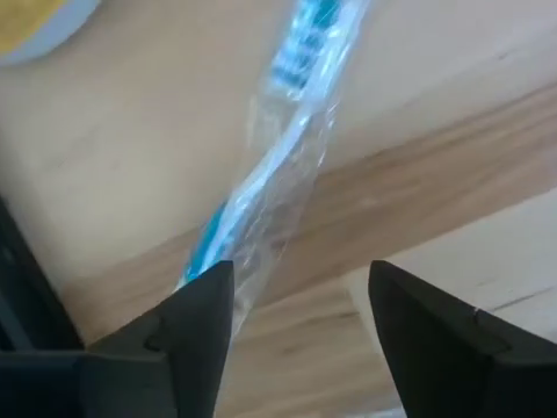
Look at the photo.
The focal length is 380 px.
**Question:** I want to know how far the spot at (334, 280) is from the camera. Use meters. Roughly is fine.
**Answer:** The spot at (334, 280) sits about 0.13m away.

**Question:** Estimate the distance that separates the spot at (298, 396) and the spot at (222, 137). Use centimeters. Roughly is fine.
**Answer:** I get 10cm.

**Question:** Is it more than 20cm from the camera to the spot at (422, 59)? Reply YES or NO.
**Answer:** NO.

